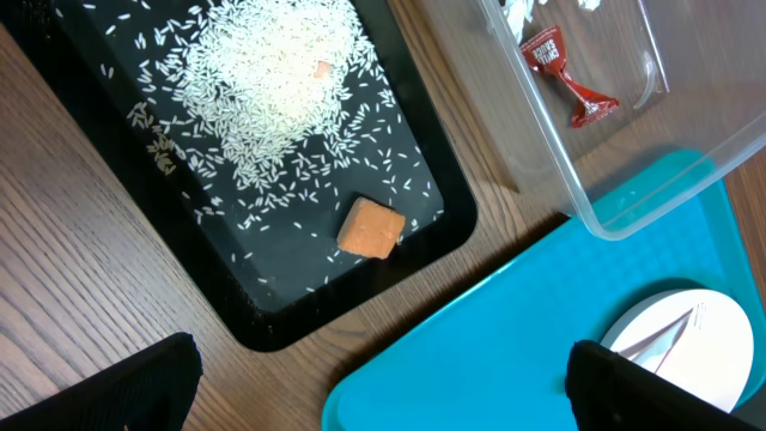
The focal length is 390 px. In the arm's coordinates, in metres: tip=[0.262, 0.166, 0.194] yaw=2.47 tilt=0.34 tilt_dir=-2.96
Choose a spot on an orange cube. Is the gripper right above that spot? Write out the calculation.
Orange cube: at (374, 225)
Where the gripper would land: (321, 208)
Error right in the image ≈ 0.035 m
Error up in the image ≈ -0.008 m
Image right, in the arm's axes = (cos(yaw), sin(yaw)) = (cos(2.47), sin(2.47)) = (-0.783, 0.622)
Image up, in the arm's axes = (-sin(yaw), cos(yaw)) = (-0.622, -0.783)
Move = error right × image right + error up × image up = 0.035 × (-0.783, 0.622) + (-0.008) × (-0.622, -0.783) = (-0.022, 0.028) m
Goal = tip + move = (0.262, 0.166) + (-0.022, 0.028) = (0.240, 0.194) m
Length of the move = √((-0.022)² + 0.028²) = 0.036 m
Lined up (within 0.02 m)? 0.036 ≥ 0.02, so no
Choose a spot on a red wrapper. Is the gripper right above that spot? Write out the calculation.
Red wrapper: at (543, 49)
Where the gripper would land: (321, 208)
Error right in the image ≈ 0.158 m
Error up in the image ≈ 0.116 m
Image right, in the arm's axes = (cos(yaw), sin(yaw)) = (cos(2.47), sin(2.47)) = (-0.783, 0.622)
Image up, in the arm's axes = (-sin(yaw), cos(yaw)) = (-0.622, -0.783)
Move = error right × image right + error up × image up = 0.158 × (-0.783, 0.622) + 0.116 × (-0.622, -0.783) = (-0.196, 0.007) m
Goal = tip + move = (0.262, 0.166) + (-0.196, 0.007) = (0.066, 0.173) m
Length of the move = √((-0.196)² + 0.007²) = 0.196 m
Lined up (within 0.02 m)? 0.196 ≥ 0.02, so no
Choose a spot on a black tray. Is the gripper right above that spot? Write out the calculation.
Black tray: at (278, 295)
Where the gripper would land: (321, 208)
Error right in the image ≈ -0.034 m
Error up in the image ≈ -0.065 m
Image right, in the arm's axes = (cos(yaw), sin(yaw)) = (cos(2.47), sin(2.47)) = (-0.783, 0.622)
Image up, in the arm's axes = (-sin(yaw), cos(yaw)) = (-0.622, -0.783)
Move = error right × image right + error up × image up = -0.034 × (-0.783, 0.622) + (-0.065) × (-0.622, -0.783) = (0.067, 0.030) m
Goal = tip + move = (0.262, 0.166) + (0.067, 0.030) = (0.329, 0.196) m
Length of the move = √(0.067² + 0.030²) = 0.073 m
Lined up (within 0.02 m)? 0.073 ≥ 0.02, so no
